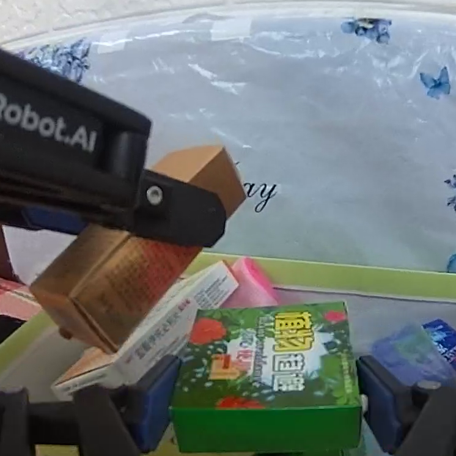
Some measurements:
The width across the small green box at pixel (266, 380) works out to 5 cm.
In this image, the depth of the small green box at pixel (266, 380) is roughly 13 cm.
